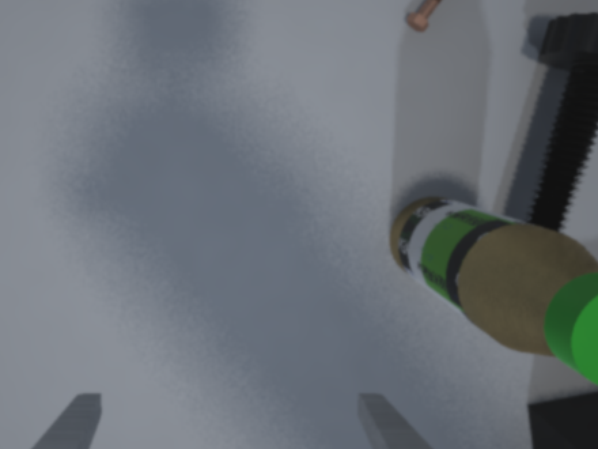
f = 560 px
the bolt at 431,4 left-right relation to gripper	right
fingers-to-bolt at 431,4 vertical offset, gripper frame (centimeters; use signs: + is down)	-11
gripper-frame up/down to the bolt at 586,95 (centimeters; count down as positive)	-7
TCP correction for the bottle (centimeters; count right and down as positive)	[9, -1]
